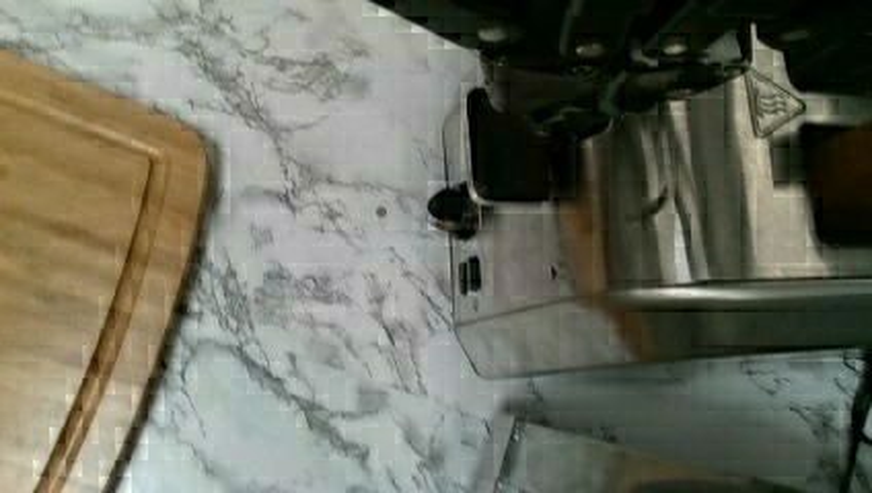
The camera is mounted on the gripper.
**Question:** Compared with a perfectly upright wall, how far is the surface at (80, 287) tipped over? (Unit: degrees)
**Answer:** 89°.

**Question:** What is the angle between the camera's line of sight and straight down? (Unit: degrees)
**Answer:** 18°.

